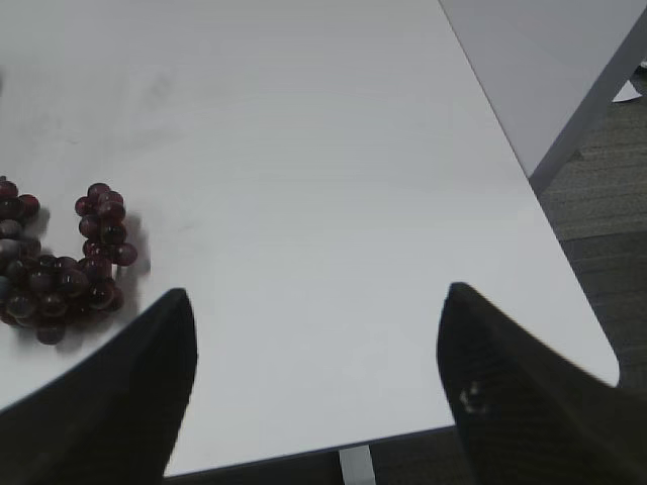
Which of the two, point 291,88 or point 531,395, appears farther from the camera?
point 291,88

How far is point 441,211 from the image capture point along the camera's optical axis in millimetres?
391

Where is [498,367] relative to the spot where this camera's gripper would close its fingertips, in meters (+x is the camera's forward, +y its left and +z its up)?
(-0.033, -0.032, 0.000)

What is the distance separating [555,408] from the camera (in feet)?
0.232

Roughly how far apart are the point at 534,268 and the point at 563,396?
1.014 feet

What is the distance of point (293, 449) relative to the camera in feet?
0.939

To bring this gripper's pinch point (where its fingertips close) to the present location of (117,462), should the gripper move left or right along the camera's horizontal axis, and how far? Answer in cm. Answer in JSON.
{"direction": "left", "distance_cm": 3.2}

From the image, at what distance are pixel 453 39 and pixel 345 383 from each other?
38.9cm

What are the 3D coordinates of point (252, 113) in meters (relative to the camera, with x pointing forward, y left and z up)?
(0.456, 0.067, 0.102)

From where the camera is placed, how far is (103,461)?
0.240 feet

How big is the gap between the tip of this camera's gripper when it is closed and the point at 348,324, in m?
0.215

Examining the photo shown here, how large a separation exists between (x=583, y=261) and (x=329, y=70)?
3.073 feet

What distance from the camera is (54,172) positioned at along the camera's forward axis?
40.6 cm

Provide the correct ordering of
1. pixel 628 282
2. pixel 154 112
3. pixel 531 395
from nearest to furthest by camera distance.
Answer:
1. pixel 531 395
2. pixel 154 112
3. pixel 628 282

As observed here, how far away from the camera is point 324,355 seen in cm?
31.9

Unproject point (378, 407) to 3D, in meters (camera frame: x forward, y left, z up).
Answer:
(0.300, -0.032, -0.111)

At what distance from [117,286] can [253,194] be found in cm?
12.1

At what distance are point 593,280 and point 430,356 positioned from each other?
3.241ft

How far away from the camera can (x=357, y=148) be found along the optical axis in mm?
432

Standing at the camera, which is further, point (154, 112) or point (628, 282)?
point (628, 282)

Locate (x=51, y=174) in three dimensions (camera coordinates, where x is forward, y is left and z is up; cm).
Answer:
(40.5, 22.2, 4.0)

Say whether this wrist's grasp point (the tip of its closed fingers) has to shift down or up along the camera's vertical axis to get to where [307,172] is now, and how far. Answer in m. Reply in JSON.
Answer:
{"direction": "up", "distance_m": 0.069}

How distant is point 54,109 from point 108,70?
6.8cm

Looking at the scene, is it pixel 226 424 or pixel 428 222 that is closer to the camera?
pixel 226 424

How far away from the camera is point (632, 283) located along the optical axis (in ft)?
3.732

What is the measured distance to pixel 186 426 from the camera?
0.960 ft

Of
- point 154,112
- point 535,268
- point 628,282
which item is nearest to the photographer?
point 535,268
